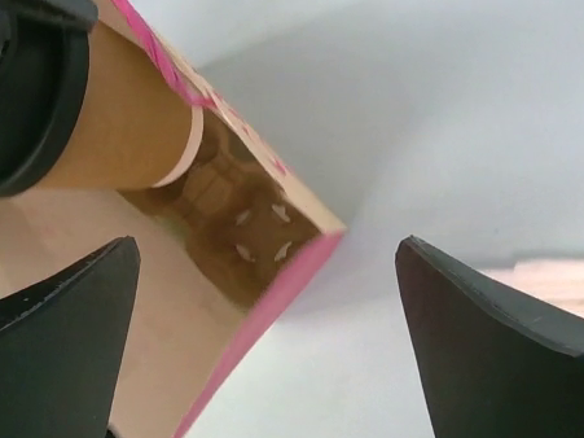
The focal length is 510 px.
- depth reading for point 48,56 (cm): 16.6
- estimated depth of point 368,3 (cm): 44.3
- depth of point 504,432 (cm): 8.7
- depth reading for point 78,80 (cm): 17.0
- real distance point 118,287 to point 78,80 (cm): 8.3
